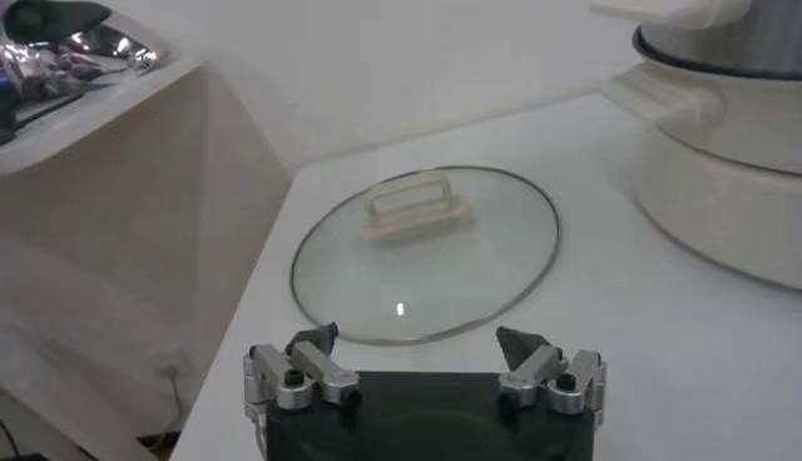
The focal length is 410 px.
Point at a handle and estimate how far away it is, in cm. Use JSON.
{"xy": [672, 103], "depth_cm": 26.4}
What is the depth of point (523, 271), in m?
0.37
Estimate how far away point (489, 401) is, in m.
0.15
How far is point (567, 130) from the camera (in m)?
0.54
